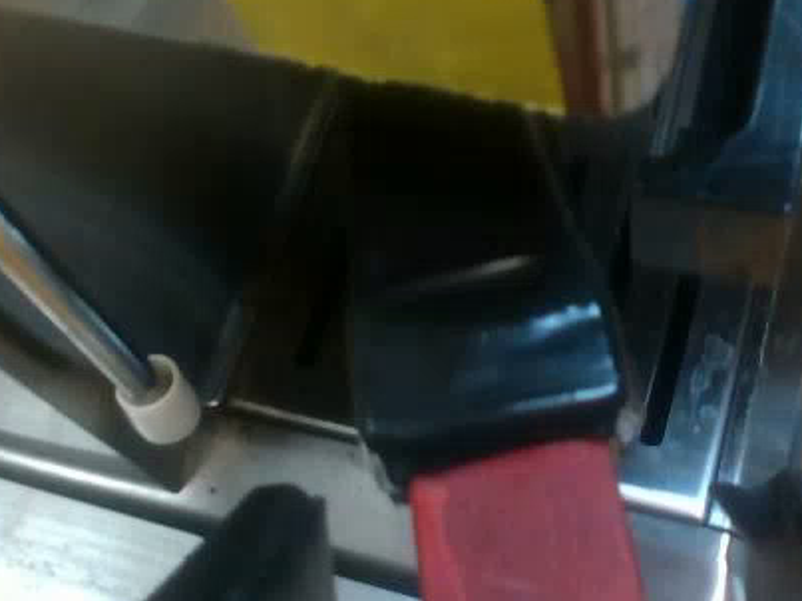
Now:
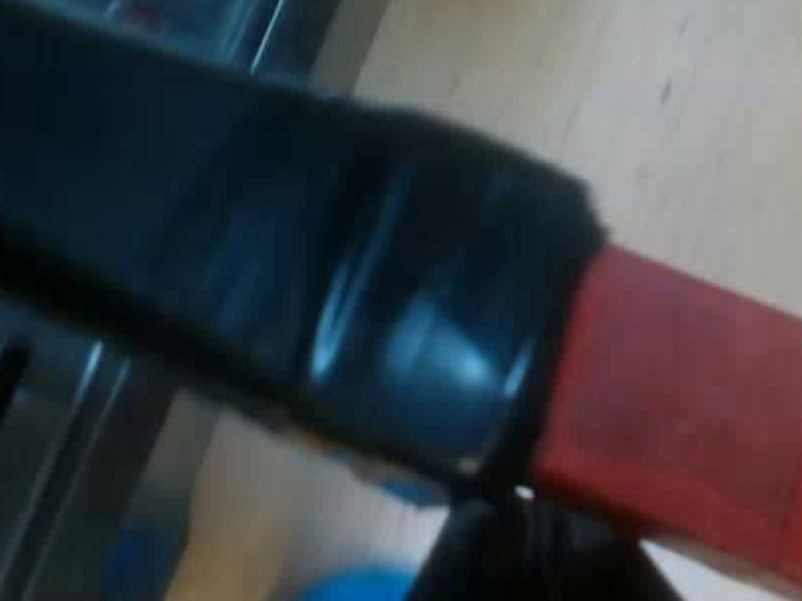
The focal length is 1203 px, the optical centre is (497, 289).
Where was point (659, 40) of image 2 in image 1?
out of view
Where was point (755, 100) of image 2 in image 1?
out of view
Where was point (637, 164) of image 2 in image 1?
out of view
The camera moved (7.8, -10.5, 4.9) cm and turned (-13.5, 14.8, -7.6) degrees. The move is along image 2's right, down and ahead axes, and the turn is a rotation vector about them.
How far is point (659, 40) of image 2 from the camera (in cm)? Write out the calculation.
Same point in image 1: out of view, so can't triangulate
Depth by eye ≈ 31.4 cm
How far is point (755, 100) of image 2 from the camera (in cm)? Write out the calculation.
Same point in image 1: out of view, so can't triangulate
Depth by eye ≈ 31.5 cm
